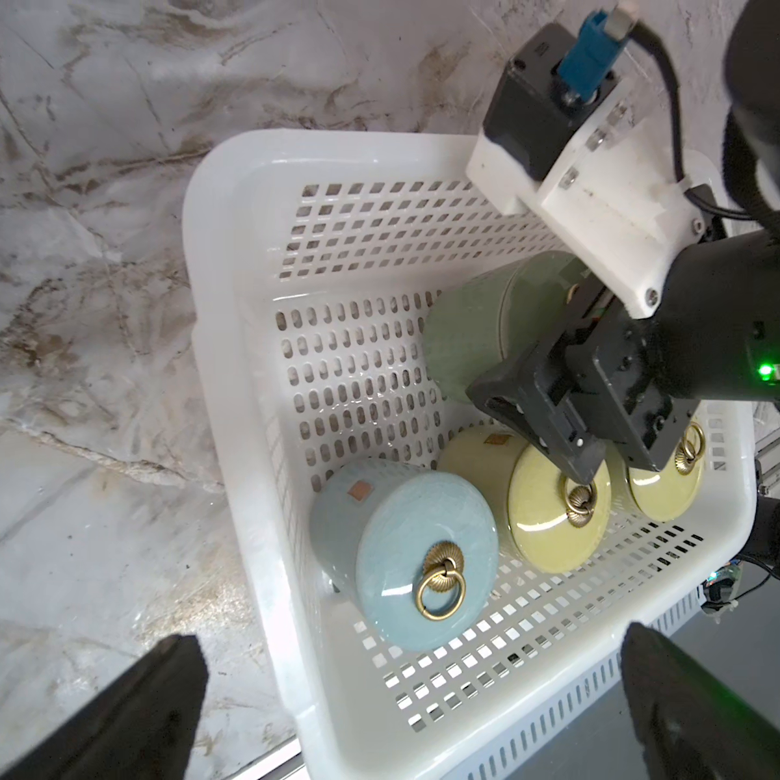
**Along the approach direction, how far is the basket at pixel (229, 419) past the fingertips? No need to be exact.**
7 centimeters in the pointing direction.

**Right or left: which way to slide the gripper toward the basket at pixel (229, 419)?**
Left.

